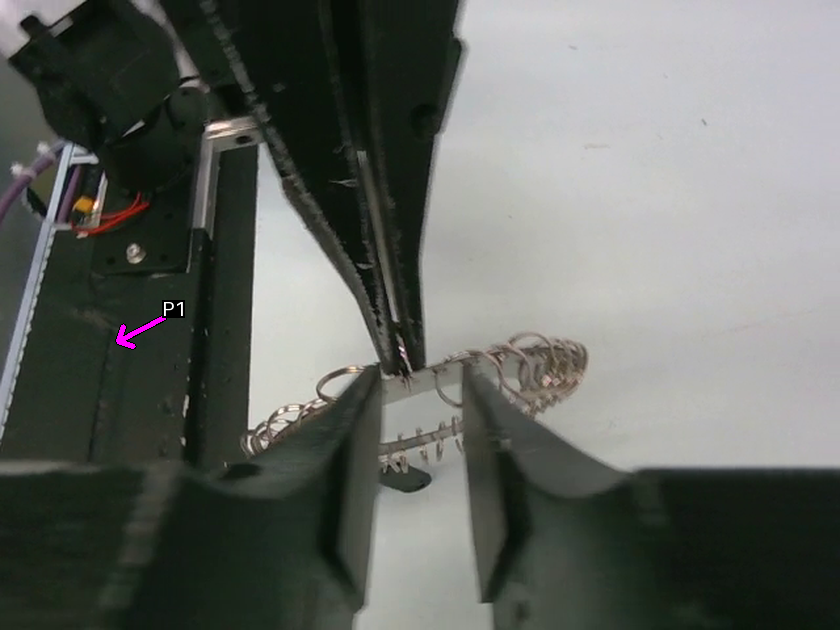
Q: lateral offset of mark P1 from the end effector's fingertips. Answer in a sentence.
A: The horizontal offset in the image from the tool tip to mark P1 is 222 mm left.
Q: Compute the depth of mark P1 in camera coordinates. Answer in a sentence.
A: Along the camera's viewing axis, mark P1 is 370 mm out.
